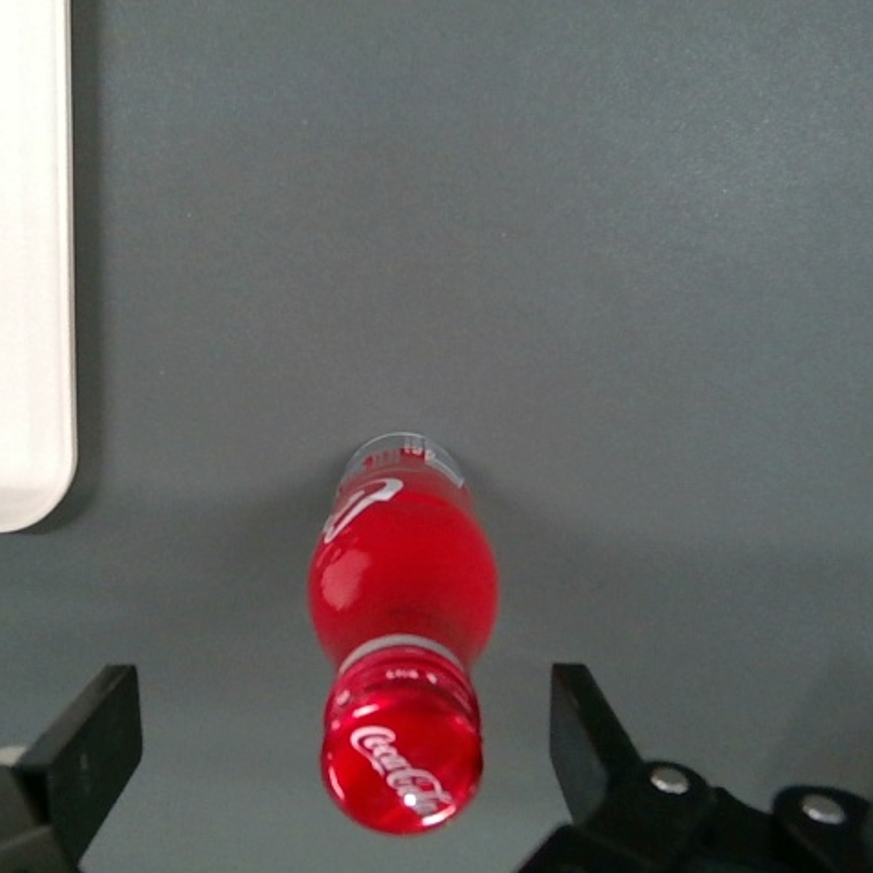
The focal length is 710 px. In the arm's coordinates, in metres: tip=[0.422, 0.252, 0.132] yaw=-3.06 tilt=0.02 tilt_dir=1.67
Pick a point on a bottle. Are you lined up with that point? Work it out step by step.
Bottle: pixel (403, 589)
Where the gripper would land: (338, 677)
Gap right in the image ≈ 0.015 m
Gap up in the image ≈ 0.016 m
Image right, in the arm's axes = (cos(yaw), sin(yaw)) = (cos(-3.06), sin(-3.06)) = (-0.997, -0.082)
Image up, in the arm's axes = (-sin(yaw), cos(yaw)) = (0.082, -0.997)
Move = gap right × image right + gap up × image up = 0.015 × (-0.997, -0.082) + 0.016 × (0.082, -0.997) = (-0.014, -0.017) m
Goal = tip + move = (0.422, 0.252) + (-0.014, -0.017) = (0.408, 0.235) m
Distance to move = √((-0.014)² + (-0.017)²) = 0.022 m
Lined up (within 0.02 m)? 0.022 ≥ 0.02, so no
